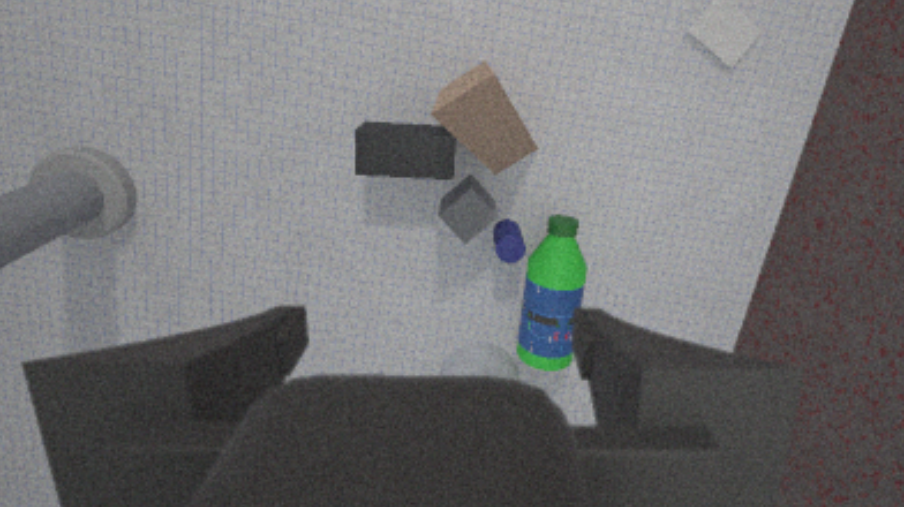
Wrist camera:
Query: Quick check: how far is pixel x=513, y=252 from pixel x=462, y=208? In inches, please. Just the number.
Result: 2.6
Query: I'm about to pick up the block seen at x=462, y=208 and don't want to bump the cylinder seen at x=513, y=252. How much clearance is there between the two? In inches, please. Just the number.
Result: 0.8
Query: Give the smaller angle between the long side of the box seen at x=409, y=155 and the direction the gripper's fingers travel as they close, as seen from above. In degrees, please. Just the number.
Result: 3
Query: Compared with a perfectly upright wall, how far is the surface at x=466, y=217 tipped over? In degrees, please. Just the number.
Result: 90
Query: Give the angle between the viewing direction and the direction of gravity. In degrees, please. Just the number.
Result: 23
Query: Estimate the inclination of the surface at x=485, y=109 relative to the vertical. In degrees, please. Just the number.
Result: 32
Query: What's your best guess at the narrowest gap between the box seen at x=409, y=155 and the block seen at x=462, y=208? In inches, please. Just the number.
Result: 0.6
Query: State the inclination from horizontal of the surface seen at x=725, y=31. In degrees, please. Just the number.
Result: 0
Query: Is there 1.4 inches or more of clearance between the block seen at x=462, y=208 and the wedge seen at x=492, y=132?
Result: no
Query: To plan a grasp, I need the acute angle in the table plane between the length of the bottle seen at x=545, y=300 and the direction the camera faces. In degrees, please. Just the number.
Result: 2
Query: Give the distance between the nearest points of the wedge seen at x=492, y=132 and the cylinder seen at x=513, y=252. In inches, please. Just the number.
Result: 1.9
